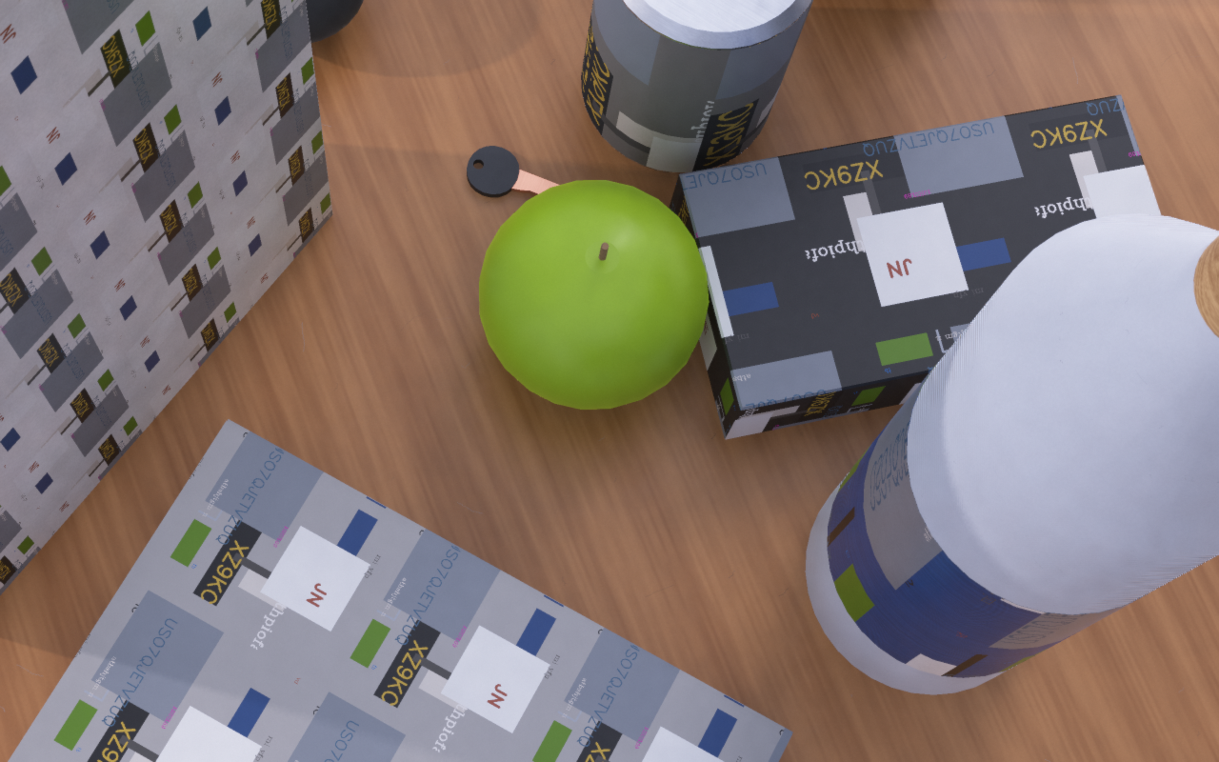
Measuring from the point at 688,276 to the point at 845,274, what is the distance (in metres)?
0.065

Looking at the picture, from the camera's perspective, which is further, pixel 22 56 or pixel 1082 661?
pixel 1082 661

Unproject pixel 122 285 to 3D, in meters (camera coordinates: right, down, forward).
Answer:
(-0.146, -0.029, 0.576)

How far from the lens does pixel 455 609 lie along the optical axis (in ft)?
2.122

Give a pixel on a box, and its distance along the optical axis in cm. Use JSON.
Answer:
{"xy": [886, 251], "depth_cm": 68.7}

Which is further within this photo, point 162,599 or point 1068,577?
point 162,599

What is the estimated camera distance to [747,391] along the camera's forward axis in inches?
26.26

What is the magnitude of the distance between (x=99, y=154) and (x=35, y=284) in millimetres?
43

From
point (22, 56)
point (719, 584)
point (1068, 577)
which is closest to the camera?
point (22, 56)

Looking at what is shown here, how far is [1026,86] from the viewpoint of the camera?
29.79 inches

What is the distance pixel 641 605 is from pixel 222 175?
8.39 inches

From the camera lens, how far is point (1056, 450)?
45.3cm

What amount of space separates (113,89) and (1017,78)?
39.7cm

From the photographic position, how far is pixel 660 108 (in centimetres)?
67.9

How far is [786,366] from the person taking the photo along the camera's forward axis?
0.671m

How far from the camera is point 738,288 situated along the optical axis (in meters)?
0.678

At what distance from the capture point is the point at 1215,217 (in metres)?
0.747

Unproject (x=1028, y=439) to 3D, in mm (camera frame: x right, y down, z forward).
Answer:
(100, 14, 458)
